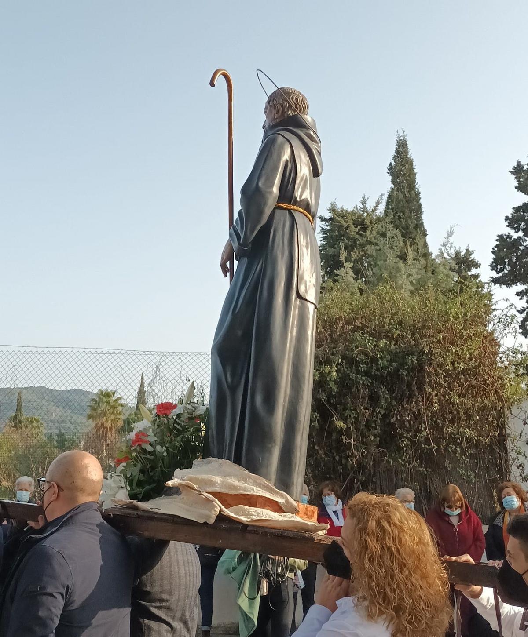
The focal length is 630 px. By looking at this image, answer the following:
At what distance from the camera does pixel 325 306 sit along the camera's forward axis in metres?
9.82

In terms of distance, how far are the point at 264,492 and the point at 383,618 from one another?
2.62 ft

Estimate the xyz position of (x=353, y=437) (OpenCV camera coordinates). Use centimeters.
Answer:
(122, 163, 868)

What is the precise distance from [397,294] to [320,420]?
2.35m

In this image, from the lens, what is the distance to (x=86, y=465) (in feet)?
7.55

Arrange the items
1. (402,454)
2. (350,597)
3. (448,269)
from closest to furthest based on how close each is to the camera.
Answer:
(350,597) < (402,454) < (448,269)

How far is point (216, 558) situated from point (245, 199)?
341 centimetres

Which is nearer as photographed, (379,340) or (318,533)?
(318,533)

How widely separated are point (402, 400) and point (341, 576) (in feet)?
23.4

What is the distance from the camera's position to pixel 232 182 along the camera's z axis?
3885 mm

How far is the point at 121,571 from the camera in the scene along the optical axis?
2.17 meters

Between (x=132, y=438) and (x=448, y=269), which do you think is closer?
(x=132, y=438)

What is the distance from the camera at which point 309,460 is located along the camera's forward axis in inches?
348

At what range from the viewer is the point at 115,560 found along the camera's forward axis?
2.16 m

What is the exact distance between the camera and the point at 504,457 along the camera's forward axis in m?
8.68

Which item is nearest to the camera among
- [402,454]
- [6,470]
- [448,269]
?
[6,470]

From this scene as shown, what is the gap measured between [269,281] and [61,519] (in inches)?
63.9

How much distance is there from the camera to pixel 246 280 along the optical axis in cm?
341

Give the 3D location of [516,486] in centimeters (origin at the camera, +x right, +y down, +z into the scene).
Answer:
(237, 158, 595)

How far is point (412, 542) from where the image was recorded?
191cm

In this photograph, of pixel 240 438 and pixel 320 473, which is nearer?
pixel 240 438

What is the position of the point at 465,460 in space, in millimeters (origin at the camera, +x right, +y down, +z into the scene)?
(2761, 1945, 8672)

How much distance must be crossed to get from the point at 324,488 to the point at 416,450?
285cm
